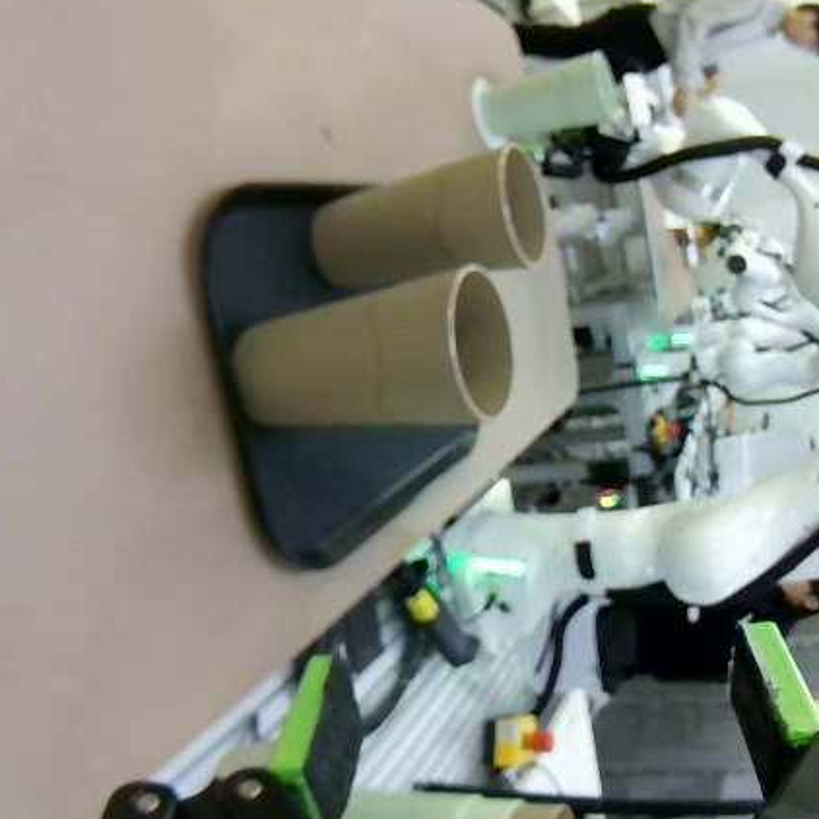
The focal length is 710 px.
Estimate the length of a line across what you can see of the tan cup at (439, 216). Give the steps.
Physical size ≈ 17.0 cm
Edges: (313, 233), (544, 202)
Size in the image = sqrt((544 - 313)^2 + (233 - 202)^2) = 233 px
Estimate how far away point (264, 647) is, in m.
0.417
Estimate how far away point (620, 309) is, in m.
2.411
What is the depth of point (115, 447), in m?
0.334
